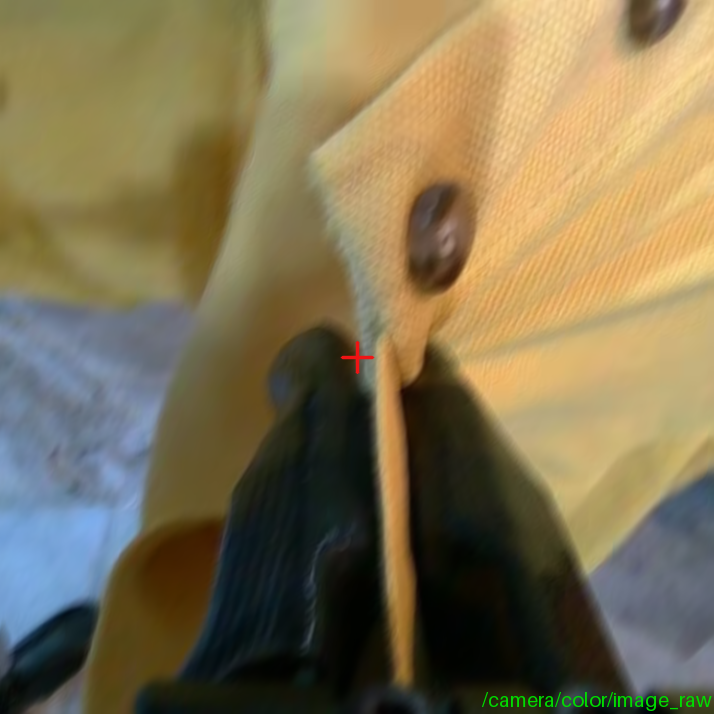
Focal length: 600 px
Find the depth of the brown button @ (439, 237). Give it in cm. Roughly 6.4 cm.
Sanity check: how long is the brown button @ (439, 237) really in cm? Roughly 1.2 cm.
